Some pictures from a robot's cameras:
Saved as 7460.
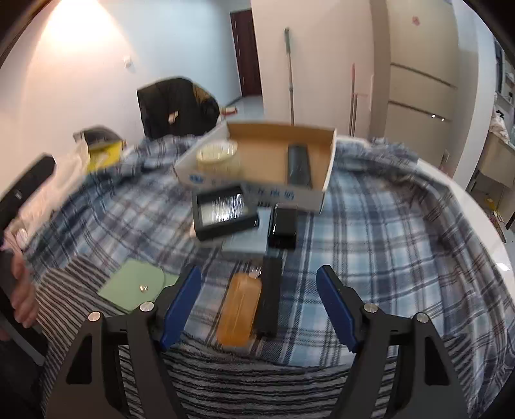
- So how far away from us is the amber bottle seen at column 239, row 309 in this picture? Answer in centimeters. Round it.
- Around 13 centimeters.
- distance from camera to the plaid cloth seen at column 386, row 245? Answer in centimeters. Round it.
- Around 20 centimeters.
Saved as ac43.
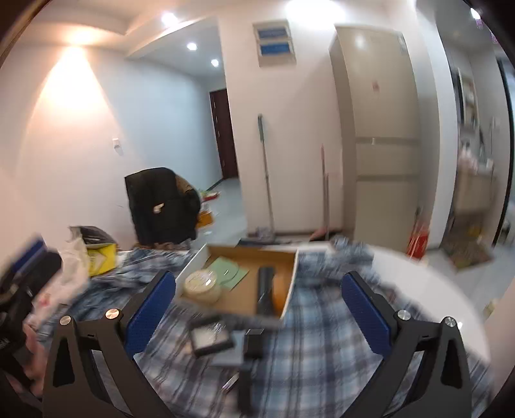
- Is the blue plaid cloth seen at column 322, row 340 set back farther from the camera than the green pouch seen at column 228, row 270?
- No.
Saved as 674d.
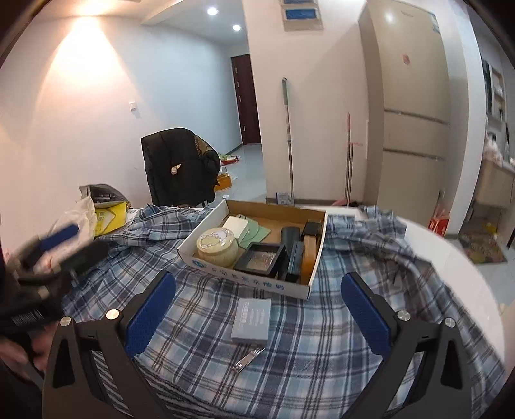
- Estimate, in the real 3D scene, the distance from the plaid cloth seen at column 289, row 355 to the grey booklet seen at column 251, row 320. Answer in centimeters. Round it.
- Around 7 centimeters.
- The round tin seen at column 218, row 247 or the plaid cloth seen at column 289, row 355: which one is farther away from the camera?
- The round tin.
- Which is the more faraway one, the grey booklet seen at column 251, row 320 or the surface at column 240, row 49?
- The surface at column 240, row 49.
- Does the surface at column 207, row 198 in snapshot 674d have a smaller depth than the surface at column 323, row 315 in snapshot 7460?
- No.
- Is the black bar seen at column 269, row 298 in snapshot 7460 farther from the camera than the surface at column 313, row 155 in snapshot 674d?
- No.
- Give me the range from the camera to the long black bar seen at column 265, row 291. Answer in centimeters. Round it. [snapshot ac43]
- Around 37 centimeters.
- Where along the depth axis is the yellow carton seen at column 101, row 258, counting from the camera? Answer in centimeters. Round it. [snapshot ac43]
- Around 49 centimeters.
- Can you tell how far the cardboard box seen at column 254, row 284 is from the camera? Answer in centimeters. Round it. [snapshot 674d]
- Around 29 centimeters.
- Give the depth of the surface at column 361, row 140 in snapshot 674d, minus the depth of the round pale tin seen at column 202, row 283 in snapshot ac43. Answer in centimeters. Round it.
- 103 centimeters.
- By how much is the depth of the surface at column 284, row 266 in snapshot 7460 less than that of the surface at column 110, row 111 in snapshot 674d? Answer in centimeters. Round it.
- 112 centimeters.
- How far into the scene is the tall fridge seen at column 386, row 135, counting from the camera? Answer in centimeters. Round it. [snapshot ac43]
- Around 99 centimeters.
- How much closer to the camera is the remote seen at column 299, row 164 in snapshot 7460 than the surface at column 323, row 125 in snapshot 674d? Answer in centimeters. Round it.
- 115 centimeters.
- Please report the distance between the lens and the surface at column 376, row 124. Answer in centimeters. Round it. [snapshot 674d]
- Around 107 centimeters.
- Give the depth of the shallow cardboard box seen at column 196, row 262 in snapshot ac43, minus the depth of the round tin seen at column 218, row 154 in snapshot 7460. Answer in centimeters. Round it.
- 17 centimeters.
